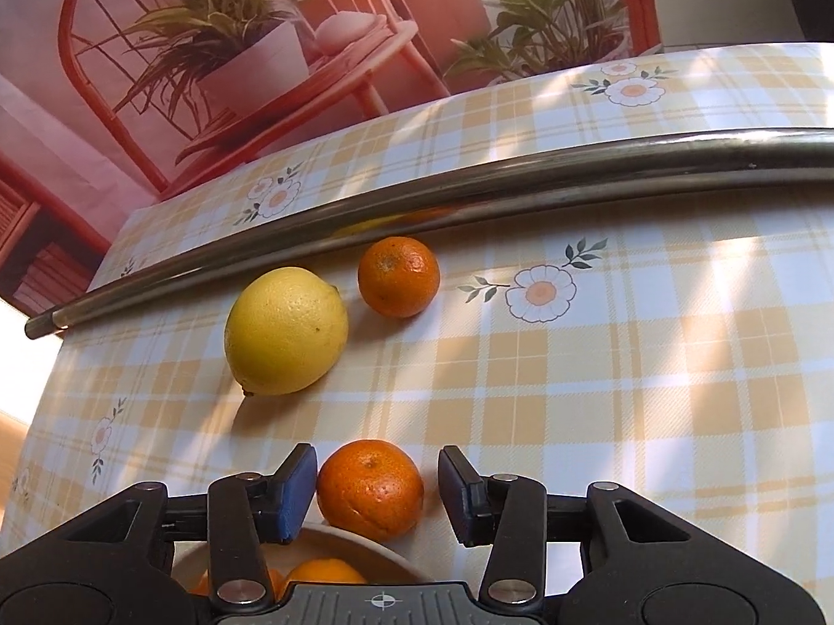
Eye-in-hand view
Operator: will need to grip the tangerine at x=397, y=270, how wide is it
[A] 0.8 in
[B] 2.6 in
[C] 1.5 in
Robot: [C] 1.5 in
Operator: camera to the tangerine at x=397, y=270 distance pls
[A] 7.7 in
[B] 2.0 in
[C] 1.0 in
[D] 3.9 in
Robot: [A] 7.7 in
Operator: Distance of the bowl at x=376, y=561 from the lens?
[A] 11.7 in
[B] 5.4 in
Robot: [B] 5.4 in
